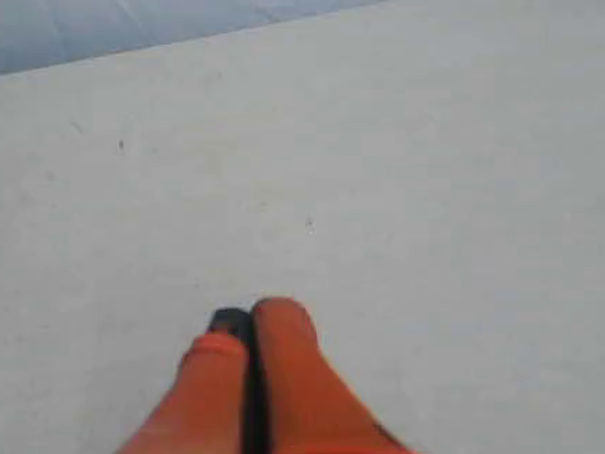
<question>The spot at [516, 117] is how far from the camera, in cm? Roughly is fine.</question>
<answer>Looks like 48 cm.</answer>
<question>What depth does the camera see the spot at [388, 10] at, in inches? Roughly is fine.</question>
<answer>I'd say 25 in.</answer>
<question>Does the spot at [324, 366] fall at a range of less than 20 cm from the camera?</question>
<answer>Yep</answer>
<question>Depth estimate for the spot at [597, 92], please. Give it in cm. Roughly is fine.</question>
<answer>It's 49 cm away.</answer>
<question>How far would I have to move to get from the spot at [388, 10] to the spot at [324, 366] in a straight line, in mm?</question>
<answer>Around 598 mm, point to point.</answer>
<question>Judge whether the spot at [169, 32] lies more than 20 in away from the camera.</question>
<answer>Yep</answer>
